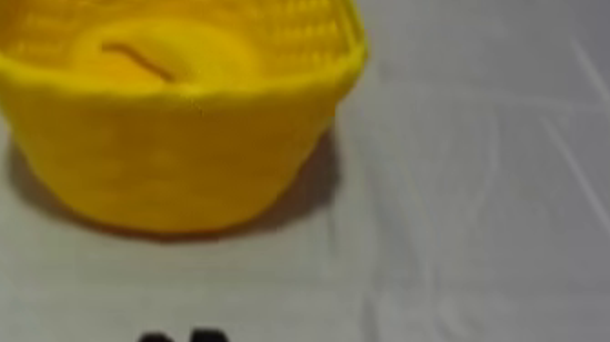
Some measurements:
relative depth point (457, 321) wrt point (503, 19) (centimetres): -22.9
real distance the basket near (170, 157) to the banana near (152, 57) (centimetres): 17.0
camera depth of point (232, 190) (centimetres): 33.7
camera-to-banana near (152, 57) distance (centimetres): 45.6
